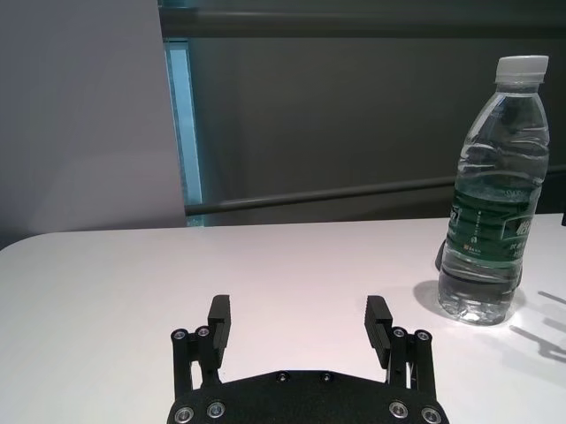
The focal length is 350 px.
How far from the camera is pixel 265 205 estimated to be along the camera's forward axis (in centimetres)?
81.5

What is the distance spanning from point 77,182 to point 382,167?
72.0 cm

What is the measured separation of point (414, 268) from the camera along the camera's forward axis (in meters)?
0.401

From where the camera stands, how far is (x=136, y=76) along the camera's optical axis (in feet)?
1.571

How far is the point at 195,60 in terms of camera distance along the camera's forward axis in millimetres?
768

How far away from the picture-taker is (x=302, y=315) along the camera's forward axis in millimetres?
328

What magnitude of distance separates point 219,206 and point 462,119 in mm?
682

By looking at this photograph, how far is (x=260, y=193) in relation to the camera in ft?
2.970

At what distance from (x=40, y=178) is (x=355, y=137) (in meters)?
0.683

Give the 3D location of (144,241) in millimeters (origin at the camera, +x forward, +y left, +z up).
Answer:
(481, 188, -42)

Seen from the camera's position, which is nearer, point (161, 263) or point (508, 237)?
point (508, 237)

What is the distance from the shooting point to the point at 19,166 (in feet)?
1.601

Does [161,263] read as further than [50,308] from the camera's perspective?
Yes

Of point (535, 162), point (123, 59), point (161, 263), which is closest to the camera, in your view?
point (535, 162)

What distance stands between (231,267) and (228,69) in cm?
54.1

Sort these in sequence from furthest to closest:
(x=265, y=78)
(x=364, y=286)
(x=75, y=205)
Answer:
(x=265, y=78) → (x=75, y=205) → (x=364, y=286)

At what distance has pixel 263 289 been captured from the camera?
37.0cm

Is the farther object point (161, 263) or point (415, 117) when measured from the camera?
point (415, 117)

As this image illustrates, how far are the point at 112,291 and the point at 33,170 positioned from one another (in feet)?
0.854

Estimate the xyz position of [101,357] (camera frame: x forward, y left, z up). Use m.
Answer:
(0.282, 0.147, -0.120)

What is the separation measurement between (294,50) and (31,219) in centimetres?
62.3

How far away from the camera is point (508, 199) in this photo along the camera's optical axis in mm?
265

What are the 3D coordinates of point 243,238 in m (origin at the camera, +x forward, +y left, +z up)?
(0.483, 0.051, -0.038)
